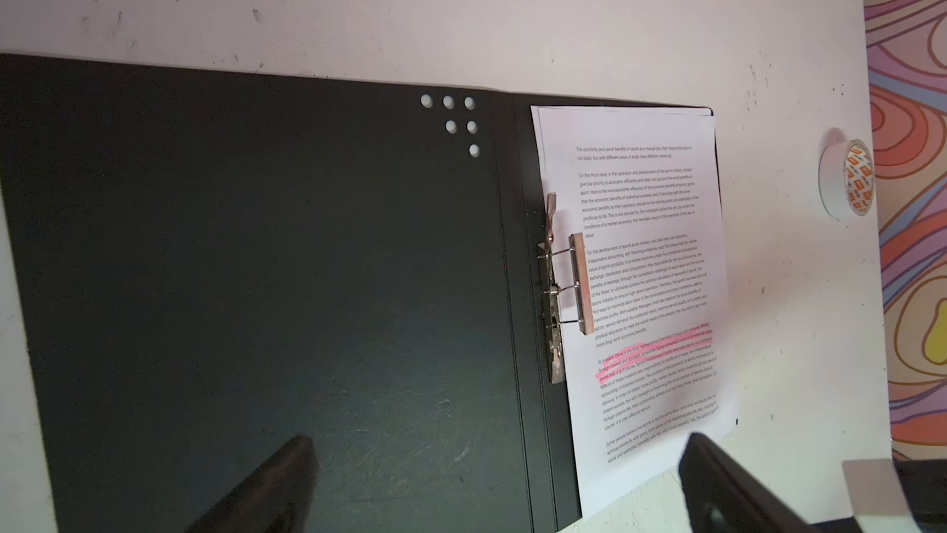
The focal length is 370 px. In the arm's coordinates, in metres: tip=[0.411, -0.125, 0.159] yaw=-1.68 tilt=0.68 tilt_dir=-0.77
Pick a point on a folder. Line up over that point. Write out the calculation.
Folder: at (248, 298)
Spot straight below the gripper: (380, 354)
Gap right in the picture ≈ -0.068 m
Gap up in the picture ≈ 0.033 m
Picture right, in the arm's axes = (cos(yaw), sin(yaw)) = (cos(-1.68), sin(-1.68)) = (-0.109, -0.994)
Picture up, in the arm's axes = (-sin(yaw), cos(yaw)) = (0.994, -0.109)
Move = gap right × picture right + gap up × picture up = -0.068 × (-0.109, -0.994) + 0.033 × (0.994, -0.109) = (0.040, 0.064) m
New position = tip + move = (0.411, -0.125) + (0.040, 0.064) = (0.451, -0.061) m
Distance to move = √(0.040² + 0.064²) = 0.075 m
Already lined up (within 0.02 m)? 0.075 ≥ 0.02, so no
